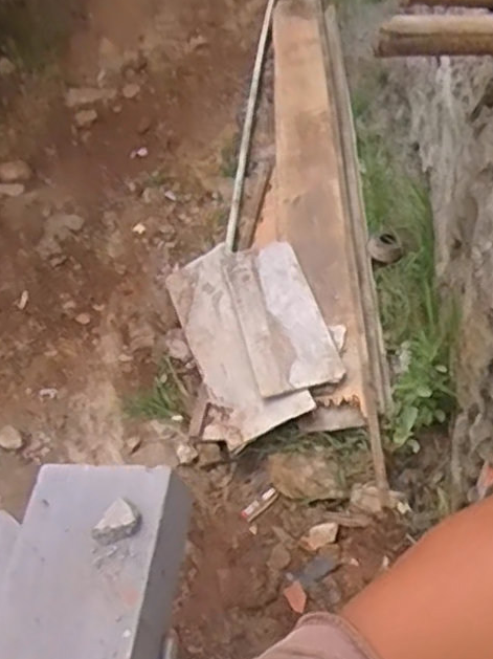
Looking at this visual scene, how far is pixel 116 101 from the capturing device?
108.11 inches

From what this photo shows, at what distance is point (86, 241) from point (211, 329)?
2.191ft

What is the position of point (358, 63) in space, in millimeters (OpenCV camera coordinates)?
(379, -897, 2470)

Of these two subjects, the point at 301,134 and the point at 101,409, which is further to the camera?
the point at 301,134

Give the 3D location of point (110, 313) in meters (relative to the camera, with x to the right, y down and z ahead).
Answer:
(-0.362, -0.041, 1.944)

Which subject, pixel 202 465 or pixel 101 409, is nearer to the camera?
pixel 202 465

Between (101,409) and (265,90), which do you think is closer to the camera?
(101,409)

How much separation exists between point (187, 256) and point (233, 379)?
564 millimetres

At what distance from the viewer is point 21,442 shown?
1.702 metres

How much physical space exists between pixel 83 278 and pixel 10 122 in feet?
3.022

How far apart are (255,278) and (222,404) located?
0.393m

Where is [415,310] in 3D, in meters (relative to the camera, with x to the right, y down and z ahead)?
(0.388, -0.043, 1.669)

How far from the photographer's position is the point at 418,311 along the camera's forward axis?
5.251 ft

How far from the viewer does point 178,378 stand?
1.734m

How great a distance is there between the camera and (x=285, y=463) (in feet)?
4.895

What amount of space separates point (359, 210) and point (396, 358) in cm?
49.0

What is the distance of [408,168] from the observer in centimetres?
198.0

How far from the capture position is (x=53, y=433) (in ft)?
5.639

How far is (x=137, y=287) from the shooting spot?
200.5cm

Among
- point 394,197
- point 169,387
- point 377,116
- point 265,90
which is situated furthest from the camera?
point 265,90

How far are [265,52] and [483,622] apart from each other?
266.0 centimetres

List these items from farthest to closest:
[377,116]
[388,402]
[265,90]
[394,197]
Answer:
[265,90]
[377,116]
[394,197]
[388,402]

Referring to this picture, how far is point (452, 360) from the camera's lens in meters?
1.332
